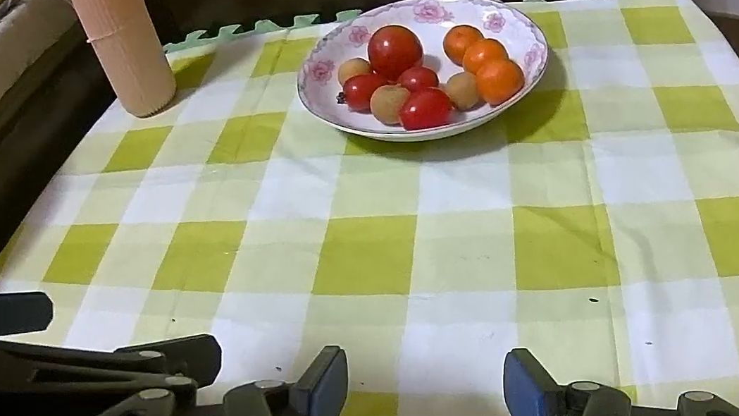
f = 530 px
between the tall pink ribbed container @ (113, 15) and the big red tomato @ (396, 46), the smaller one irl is the big red tomato.
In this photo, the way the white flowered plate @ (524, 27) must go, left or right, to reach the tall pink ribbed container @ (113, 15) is left.
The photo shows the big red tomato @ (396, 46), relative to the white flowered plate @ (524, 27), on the left.
